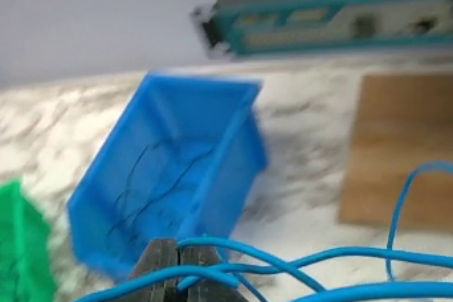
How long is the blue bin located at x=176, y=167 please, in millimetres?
I'd guess 253 mm.
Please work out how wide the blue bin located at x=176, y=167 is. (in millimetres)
Somewhere near 172 mm.
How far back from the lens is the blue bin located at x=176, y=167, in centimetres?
About 68.2 cm.
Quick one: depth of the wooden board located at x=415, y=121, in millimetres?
The depth is 604 mm.
